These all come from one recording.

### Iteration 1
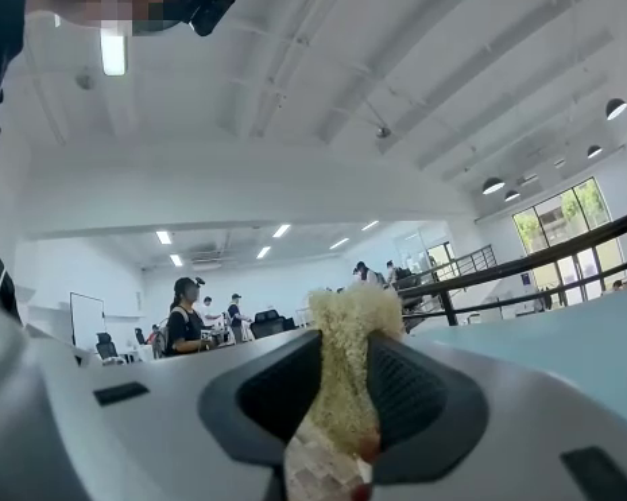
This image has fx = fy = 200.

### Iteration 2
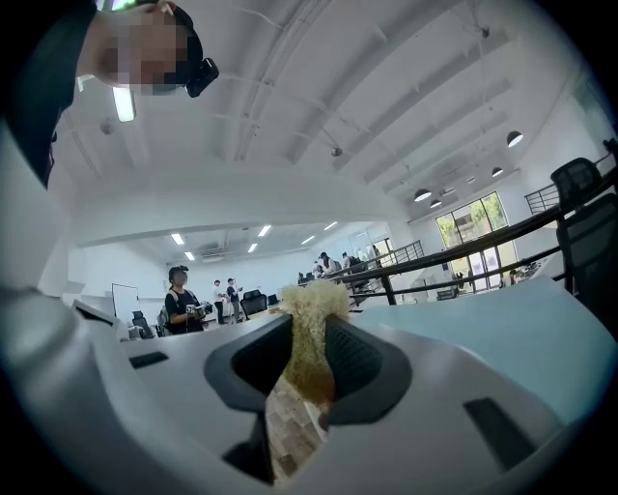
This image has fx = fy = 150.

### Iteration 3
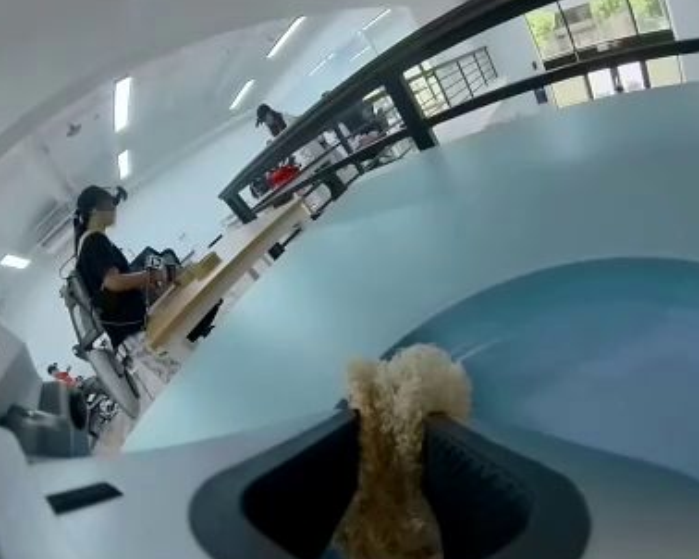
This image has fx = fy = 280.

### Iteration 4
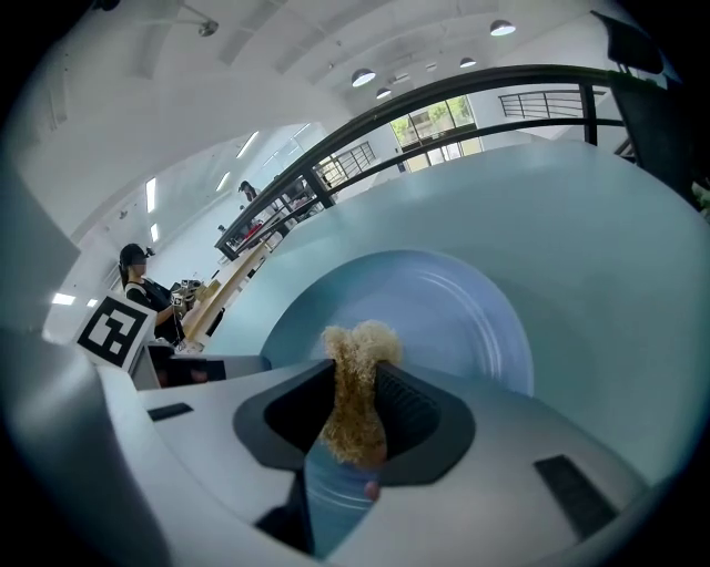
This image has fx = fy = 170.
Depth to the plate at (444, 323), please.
~0.12 m.
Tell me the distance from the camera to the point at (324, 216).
~0.62 m.
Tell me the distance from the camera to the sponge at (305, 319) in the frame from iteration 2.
~0.09 m.
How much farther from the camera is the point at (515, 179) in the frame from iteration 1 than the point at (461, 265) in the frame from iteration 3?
3.86 m.
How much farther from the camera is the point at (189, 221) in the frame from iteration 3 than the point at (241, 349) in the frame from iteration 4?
5.01 m.
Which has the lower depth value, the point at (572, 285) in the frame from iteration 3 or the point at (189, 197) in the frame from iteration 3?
The point at (572, 285) in the frame from iteration 3.
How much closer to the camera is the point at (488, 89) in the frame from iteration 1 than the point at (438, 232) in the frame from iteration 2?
3.02 m.
